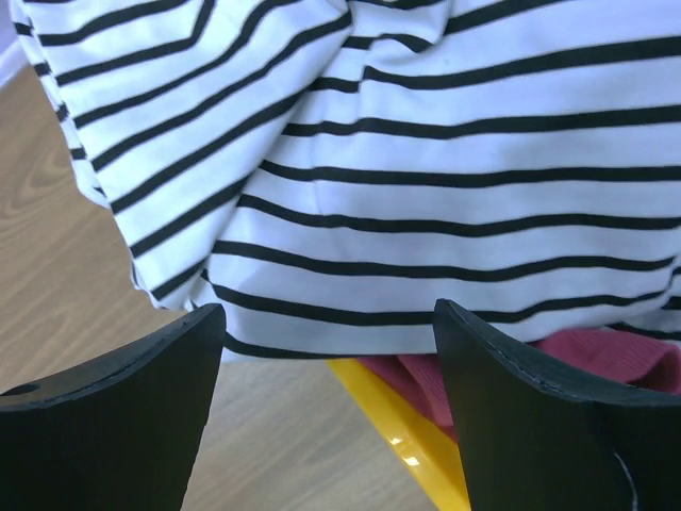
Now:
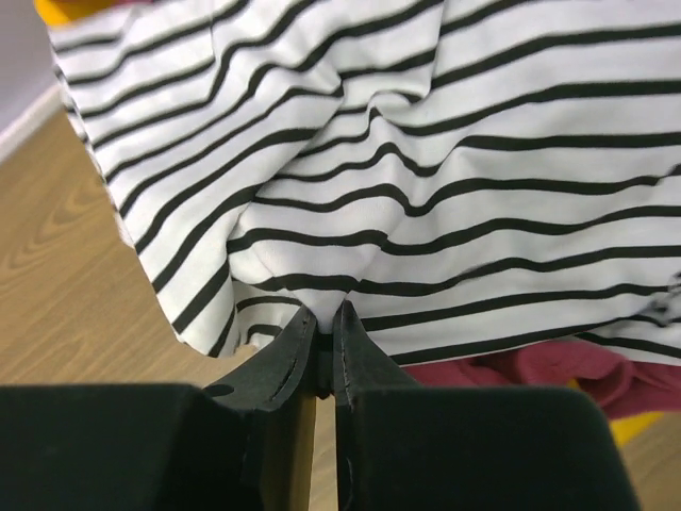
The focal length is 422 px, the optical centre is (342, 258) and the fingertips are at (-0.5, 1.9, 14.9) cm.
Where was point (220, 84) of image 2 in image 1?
[205, 22]
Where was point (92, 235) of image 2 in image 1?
[73, 201]
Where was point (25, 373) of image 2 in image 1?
[6, 346]
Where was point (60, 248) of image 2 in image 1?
[39, 214]
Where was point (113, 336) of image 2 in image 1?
[98, 312]
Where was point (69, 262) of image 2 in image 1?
[49, 229]
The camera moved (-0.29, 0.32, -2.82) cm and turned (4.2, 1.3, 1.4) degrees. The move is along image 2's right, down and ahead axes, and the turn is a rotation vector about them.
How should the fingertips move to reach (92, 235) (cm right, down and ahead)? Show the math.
Same point in image 1: (73, 201)
Lens distortion: small
With the camera's turn undone = (73, 201) rotated by (-4.2, -1.3, -1.4) degrees = (60, 238)
Parallax in x = 60 − 92 = -32 px
Pixels from centre = 60 − 342 = -282 px
Depth = (focal length × move right − pixels from centre × move ahead) / parallax = (422 × (-0.29) − (-282) × (-2.82)) / (-32) = (-122.38 − 795.24) / (-32) = -917.62 / (-32) = 28.7 cm
Right of the camera ≈ -17.2 cm
Down from the camera ≈ -1.6 cm
From the fingertips = (right, down, depth) − fingertips = (-17.2, -1.6, 28.7) − (-0.5, 1.9, 14.9) = (-16.7, -3.5, 13.8) cm
Between the fingers? no
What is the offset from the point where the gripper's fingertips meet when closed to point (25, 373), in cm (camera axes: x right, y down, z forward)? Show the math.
Same point in image 1: (6, 346)
Lens distortion: small
With the camera's turn undone = (6, 346) rotated by (-4.2, -1.3, -1.4) degrees = (-14, 390)
Parallax in x = -14 − 25 = -39 px
Pixels from centre = -14 − 342 = -356 px
Depth = (focal length × move right − pixels from centre × move ahead) / parallax = (422 × (-0.29) − (-356) × (-2.82)) / (-39) = (-122.38 − 1003.92) / (-39) = -1126.3 / (-39) = 28.9 cm
Right of the camera ≈ -22.1 cm
Down from the camera ≈ 8.0 cm
From the fingertips = (right, down, depth) − fingertips = (-22.1, 8.0, 28.9) − (-0.5, 1.9, 14.9) = (-21.6, 6.1, 14.0) cm
Between the fingers? no
